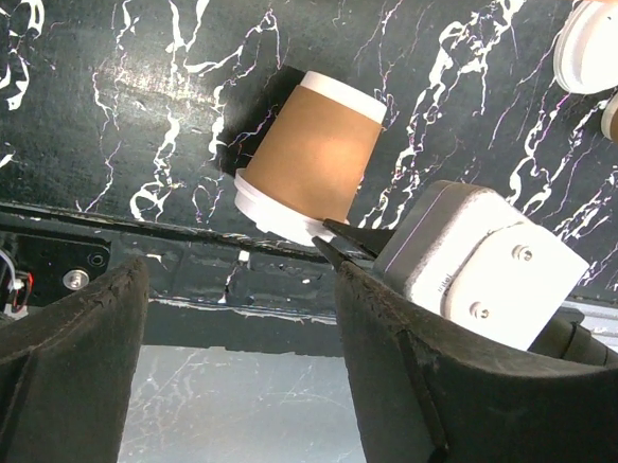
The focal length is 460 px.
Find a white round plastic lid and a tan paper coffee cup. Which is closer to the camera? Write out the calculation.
White round plastic lid: pixel (612, 31), depth ≈ 36.7 cm
Tan paper coffee cup: pixel (299, 179), depth ≈ 30.0 cm
Comparison: 30.0 < 36.7
Answer: tan paper coffee cup
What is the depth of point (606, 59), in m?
0.380
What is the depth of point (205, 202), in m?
0.375
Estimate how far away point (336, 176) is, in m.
0.303
